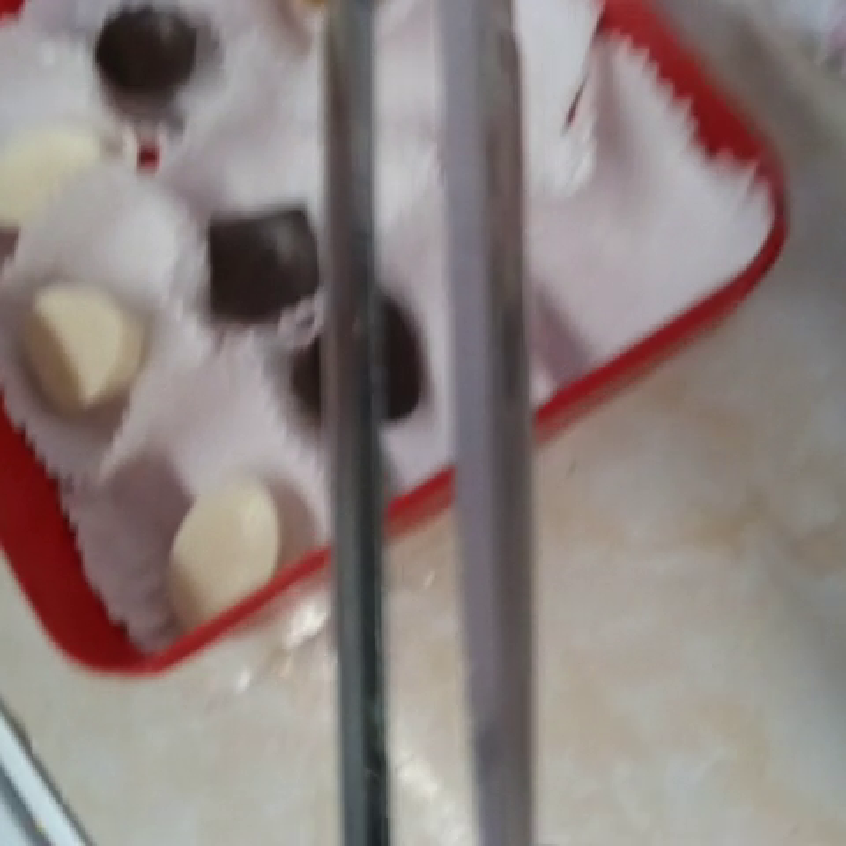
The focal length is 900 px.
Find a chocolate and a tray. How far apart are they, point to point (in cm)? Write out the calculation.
Chocolate: pixel (263, 256), depth: about 21.5 cm
Tray: pixel (16, 497), depth: about 20.4 cm
Gap in the image plane: about 8.3 cm
Depth gap = 21.5 - 20.4 = 1.1 cm
Distance = sqrt(gap in the image plane^2 + depth gap^2) = sqrt(8.3^2 + 1.1^2) = 8.4 cm
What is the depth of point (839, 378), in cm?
20.9
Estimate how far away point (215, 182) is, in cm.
22.7
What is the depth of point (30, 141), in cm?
23.3
